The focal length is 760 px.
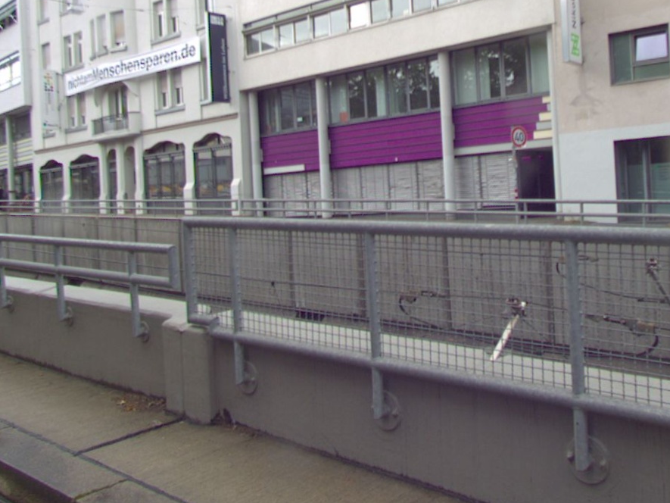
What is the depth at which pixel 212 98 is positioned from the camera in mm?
34102

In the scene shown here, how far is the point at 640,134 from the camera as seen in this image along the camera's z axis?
2194 centimetres

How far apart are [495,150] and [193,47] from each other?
17.1 meters

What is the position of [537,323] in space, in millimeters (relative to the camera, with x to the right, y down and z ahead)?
(3199, 1104, 11850)

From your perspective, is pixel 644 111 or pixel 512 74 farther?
pixel 512 74

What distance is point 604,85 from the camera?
22.5m

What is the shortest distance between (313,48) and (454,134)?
753 cm

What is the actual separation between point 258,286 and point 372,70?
52.4 ft

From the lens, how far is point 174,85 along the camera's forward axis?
38.2 metres

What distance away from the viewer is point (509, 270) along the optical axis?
1213 centimetres

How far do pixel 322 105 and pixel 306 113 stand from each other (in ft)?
19.3

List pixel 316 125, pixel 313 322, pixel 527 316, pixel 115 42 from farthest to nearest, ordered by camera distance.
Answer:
pixel 115 42 > pixel 316 125 > pixel 313 322 > pixel 527 316

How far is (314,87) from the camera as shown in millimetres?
33783

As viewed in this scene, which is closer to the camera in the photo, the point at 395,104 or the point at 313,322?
the point at 313,322

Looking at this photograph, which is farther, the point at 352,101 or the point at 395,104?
the point at 352,101

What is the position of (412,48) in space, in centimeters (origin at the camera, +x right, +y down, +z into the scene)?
(288, -730, 2734)

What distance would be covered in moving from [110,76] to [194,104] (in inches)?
261

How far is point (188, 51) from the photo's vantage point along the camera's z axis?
119ft

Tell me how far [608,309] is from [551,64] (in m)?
14.8

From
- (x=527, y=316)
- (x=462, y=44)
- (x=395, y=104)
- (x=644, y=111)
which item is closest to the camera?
(x=527, y=316)

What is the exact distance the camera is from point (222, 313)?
57.6 feet

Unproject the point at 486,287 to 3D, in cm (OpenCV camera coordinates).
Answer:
(252, 58, 1250)

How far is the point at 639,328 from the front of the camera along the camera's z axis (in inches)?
423
